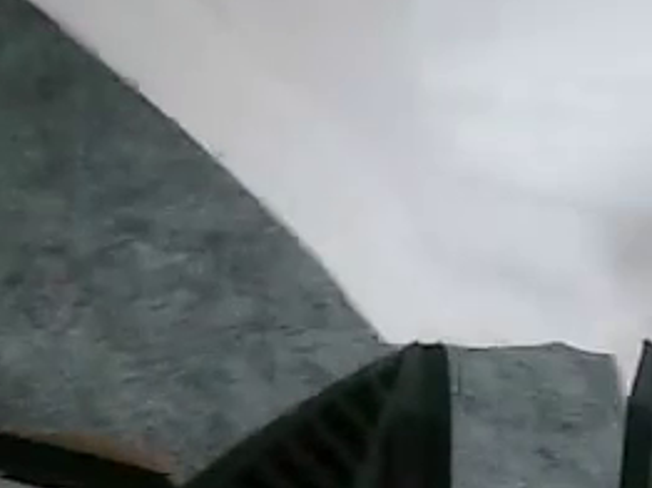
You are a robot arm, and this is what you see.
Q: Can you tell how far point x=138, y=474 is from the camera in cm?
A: Around 23.5 cm
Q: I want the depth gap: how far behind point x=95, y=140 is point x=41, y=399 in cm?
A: Around 4.7 cm
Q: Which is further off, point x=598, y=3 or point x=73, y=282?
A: Point x=73, y=282
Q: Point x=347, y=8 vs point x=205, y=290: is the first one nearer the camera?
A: Yes
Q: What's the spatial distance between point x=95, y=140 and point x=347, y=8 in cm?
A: Around 4.7 cm
